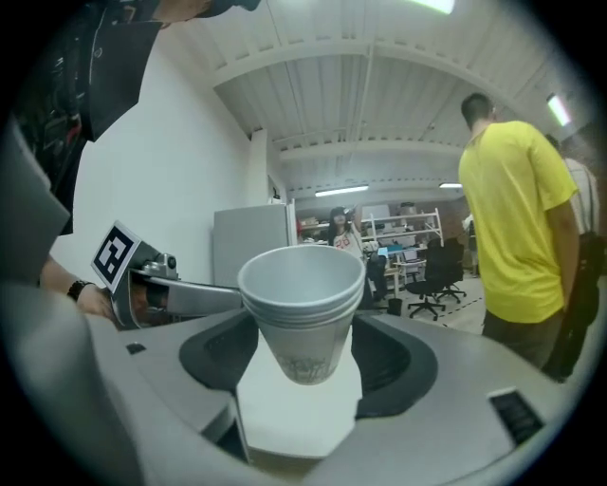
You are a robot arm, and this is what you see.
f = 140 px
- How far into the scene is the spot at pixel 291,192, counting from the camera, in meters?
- It's about 3.764 m away.
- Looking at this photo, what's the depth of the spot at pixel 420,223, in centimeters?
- Around 334.5 cm.
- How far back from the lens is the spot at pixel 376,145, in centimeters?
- About 198.0 cm.
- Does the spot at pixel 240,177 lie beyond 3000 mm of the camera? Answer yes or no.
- no
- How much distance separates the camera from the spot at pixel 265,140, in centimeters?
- Somewhere near 163.7 cm.
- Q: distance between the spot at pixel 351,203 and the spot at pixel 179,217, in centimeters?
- 385.7 cm
